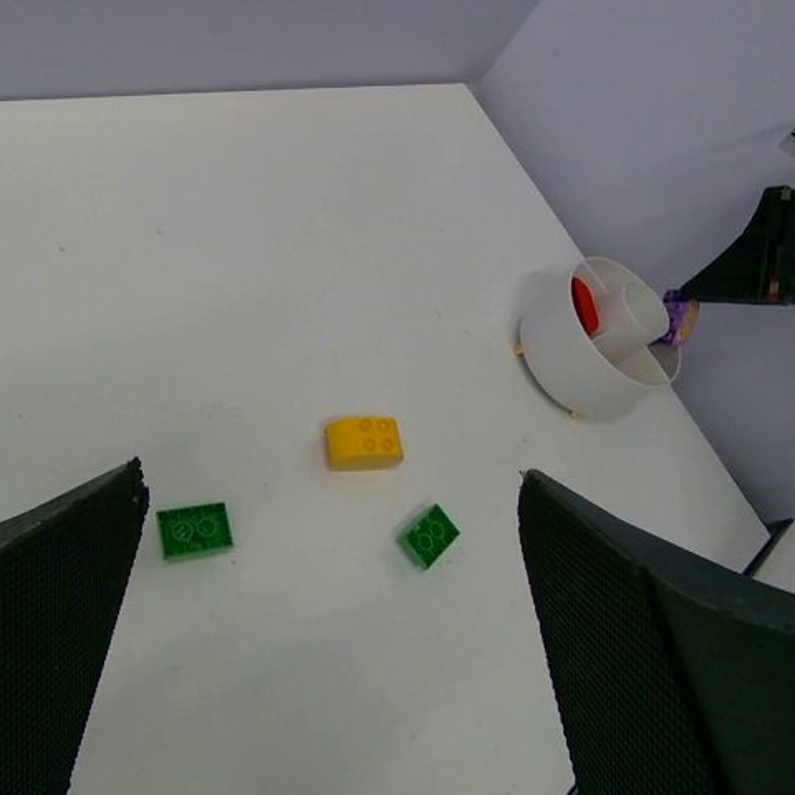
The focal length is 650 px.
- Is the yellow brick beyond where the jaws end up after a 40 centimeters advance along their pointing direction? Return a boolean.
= False
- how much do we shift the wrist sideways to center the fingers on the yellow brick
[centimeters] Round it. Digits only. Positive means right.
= 1
